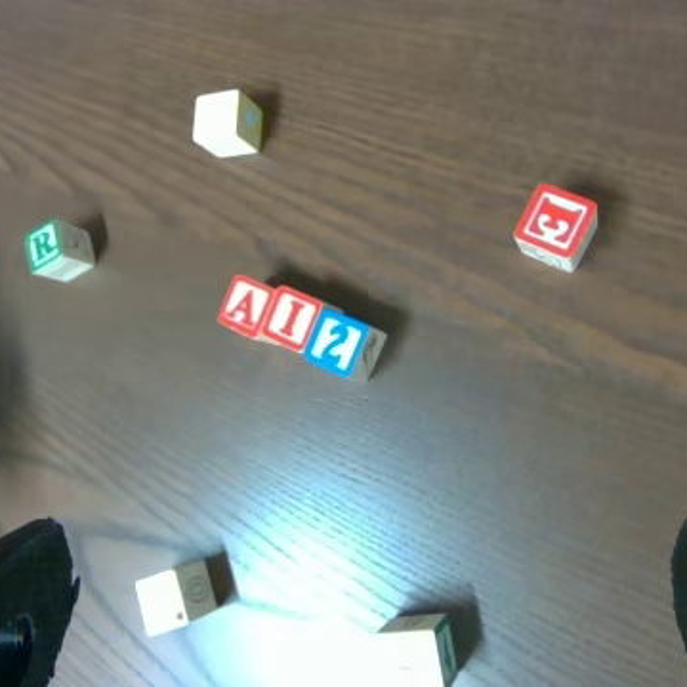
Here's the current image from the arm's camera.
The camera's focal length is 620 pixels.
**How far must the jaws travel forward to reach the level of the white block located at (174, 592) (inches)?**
7.3 inches

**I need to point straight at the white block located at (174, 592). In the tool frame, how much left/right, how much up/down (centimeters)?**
left by 10.7 centimeters / down by 20.2 centimeters

